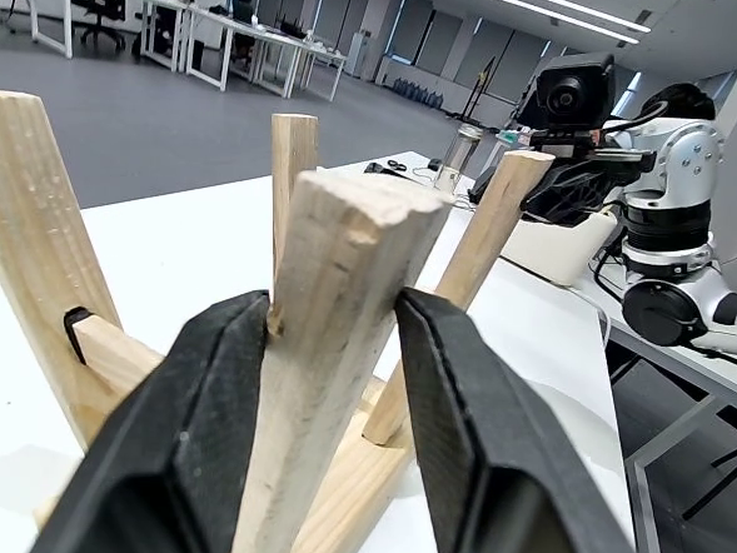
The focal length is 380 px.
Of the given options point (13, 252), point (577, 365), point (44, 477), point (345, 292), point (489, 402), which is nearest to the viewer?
point (489, 402)

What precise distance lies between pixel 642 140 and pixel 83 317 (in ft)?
1.34

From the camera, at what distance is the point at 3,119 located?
95mm

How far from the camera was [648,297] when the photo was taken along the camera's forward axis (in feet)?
1.31

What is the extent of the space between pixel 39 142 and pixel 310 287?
0.09 metres

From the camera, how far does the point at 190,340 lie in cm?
7.0

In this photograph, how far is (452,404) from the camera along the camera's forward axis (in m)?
0.06

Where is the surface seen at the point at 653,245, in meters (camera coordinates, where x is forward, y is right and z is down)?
(0.385, 0.278, -0.029)

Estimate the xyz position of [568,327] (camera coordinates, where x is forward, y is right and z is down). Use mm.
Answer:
(611, 315, 80)

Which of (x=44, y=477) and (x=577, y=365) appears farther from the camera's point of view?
(x=577, y=365)

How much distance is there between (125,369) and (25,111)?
83mm

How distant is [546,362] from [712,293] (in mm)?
184

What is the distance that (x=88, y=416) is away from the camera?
0.14 meters

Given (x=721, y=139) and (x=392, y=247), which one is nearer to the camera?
(x=392, y=247)

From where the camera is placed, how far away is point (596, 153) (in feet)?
1.00

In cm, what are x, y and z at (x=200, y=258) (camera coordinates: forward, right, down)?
(41.5, -18.6, -2.0)

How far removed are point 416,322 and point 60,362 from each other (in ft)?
0.42

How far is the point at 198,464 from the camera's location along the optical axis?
5.7 centimetres

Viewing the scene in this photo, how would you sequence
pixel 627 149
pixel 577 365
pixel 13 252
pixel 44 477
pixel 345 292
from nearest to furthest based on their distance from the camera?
1. pixel 345 292
2. pixel 13 252
3. pixel 44 477
4. pixel 627 149
5. pixel 577 365

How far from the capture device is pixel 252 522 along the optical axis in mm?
120

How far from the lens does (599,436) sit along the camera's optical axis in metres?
0.41

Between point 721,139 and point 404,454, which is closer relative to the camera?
point 404,454

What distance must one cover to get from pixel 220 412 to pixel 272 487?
0.06 metres
